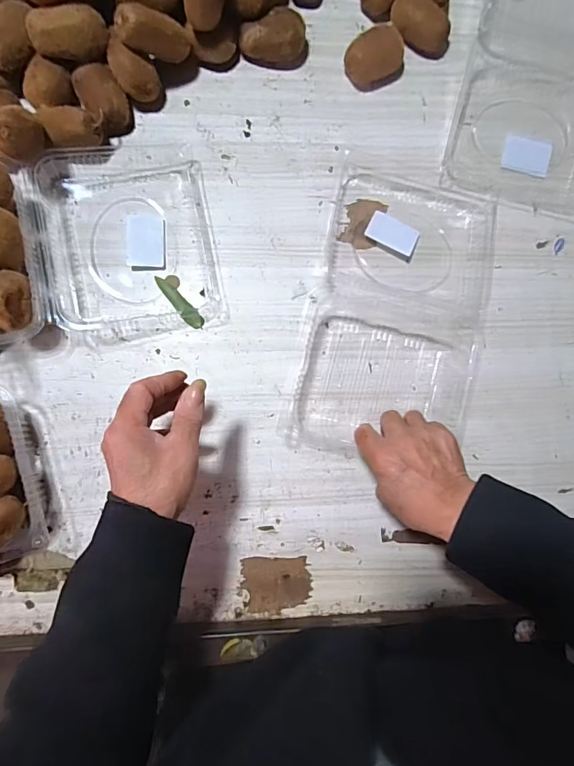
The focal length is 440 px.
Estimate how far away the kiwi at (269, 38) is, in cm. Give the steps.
Endpoints: (238, 42), (307, 42)
True span: about 8.2 cm
Span in the image = 307 - 238 = 69 px
Depth = focal length * true span / span in the image = 440 * 8.2 / 69 = 52.3 cm
